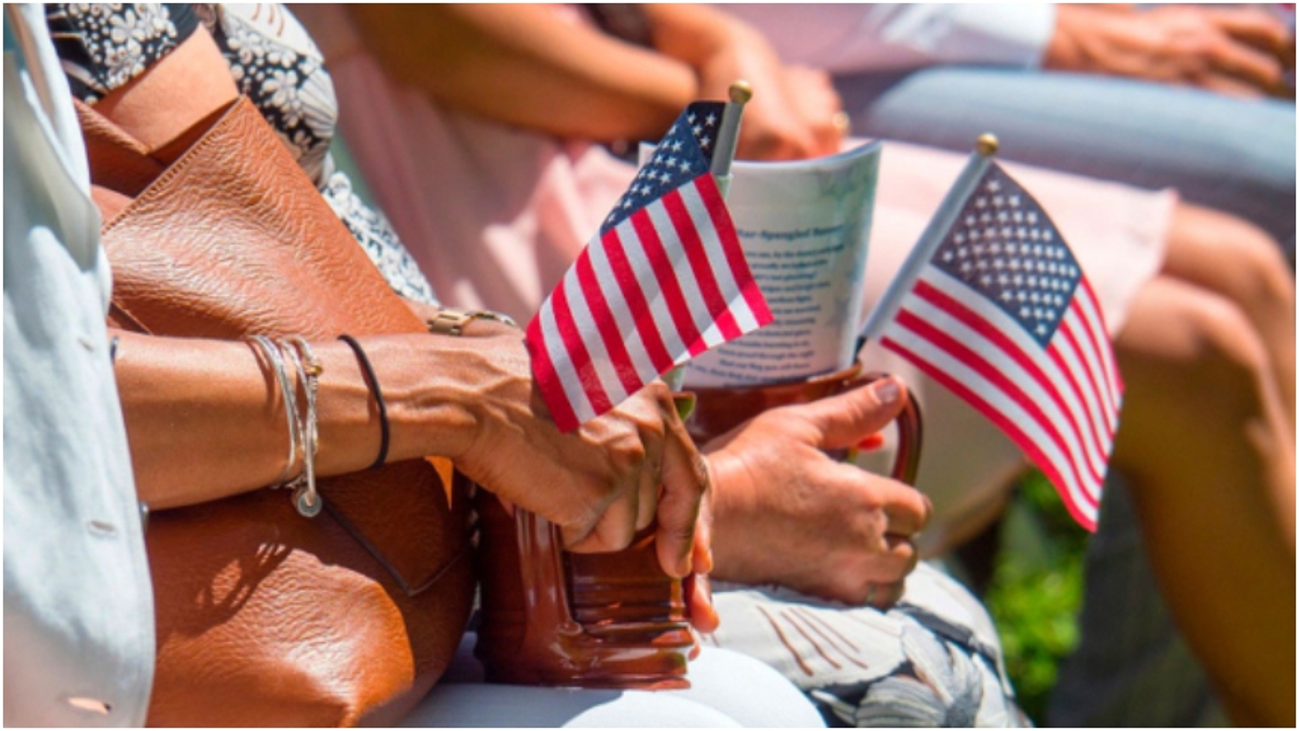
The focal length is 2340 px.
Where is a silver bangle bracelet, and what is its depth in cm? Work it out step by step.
Location: (307, 425)
Opposite edges: (302, 339), (310, 517)
Apparent size = √((310 − 302)² + (517 − 339)²) = 178 px
Actual size ≈ 7.1 cm
Distance = focal length × actual size / apparent size = 2340 × 7.1 / 178 = 93.3 cm
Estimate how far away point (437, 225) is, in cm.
143.8
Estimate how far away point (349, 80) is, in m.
1.44
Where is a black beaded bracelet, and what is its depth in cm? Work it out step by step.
Location: (376, 399)
Opposite edges: (351, 336), (387, 459)
Apparent size = √((387 − 351)² + (459 − 336)²) = 128 px
Actual size ≈ 5.2 cm
Distance = focal length × actual size / apparent size = 2340 × 5.2 / 128 = 95.1 cm
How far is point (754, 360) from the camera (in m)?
1.19
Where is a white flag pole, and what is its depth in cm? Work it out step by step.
Location: (721, 175)
Opposite edges: (681, 417), (742, 79)
Apparent size = √((742 − 681)² + (417 − 79)²) = 343 px
Actual size ≈ 14.7 cm
Distance = focal length × actual size / apparent size = 2340 × 14.7 / 343 = 100.3 cm
